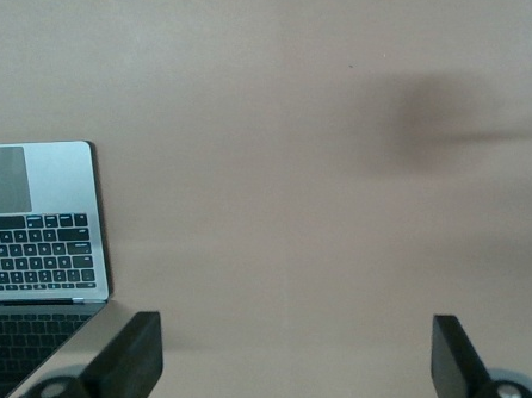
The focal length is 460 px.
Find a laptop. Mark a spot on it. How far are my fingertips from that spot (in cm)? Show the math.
Where the fingertips would meet: at (300, 324), depth ≈ 16.4 cm
Laptop: at (26, 265), depth ≈ 59.5 cm
Forward = object depth - fingertip depth = 59.5 - 16.4 = 43.1 cm
Right of the fingertips ≈ -38.5 cm
Down from the fingertips ≈ 8.1 cm
Total distance = √(forward² + right² + down²) = √(43.1² + (-38.5)² + 8.1²) = 58.4 cm
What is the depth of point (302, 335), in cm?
60.9
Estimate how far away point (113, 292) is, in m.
0.61
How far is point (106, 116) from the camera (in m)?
0.57
